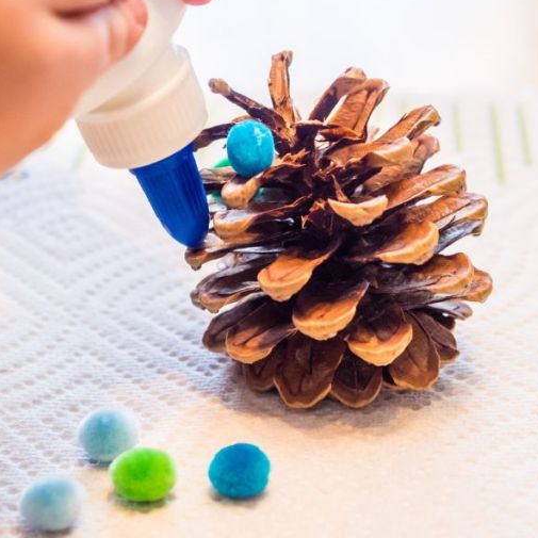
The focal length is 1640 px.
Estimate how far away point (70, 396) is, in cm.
30.0
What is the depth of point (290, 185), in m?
0.296
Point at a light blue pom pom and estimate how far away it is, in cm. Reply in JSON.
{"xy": [51, 504], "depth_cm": 26.4}
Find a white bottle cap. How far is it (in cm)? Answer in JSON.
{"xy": [147, 114], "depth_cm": 28.3}
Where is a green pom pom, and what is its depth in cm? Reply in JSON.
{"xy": [143, 475], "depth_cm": 26.8}
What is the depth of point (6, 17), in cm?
24.3
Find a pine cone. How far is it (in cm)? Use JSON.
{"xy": [337, 248], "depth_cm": 28.9}
